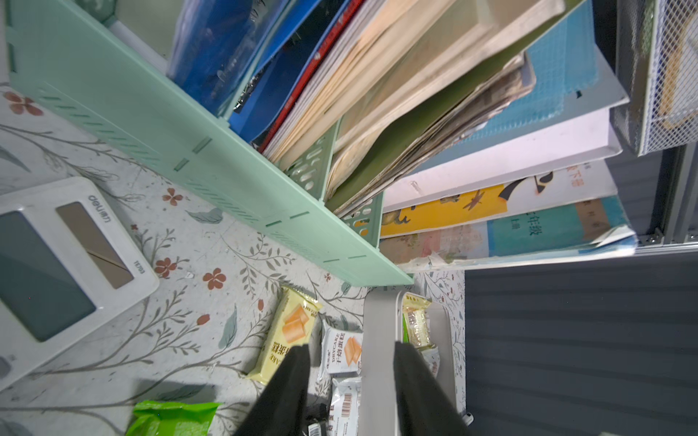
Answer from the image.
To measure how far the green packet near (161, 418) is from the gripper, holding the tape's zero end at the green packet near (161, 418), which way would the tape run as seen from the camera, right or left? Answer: right
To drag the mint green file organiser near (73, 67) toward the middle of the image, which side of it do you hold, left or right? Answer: right
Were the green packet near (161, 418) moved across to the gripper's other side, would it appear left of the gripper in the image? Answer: no
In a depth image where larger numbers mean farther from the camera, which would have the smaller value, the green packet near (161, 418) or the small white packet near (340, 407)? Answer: the green packet
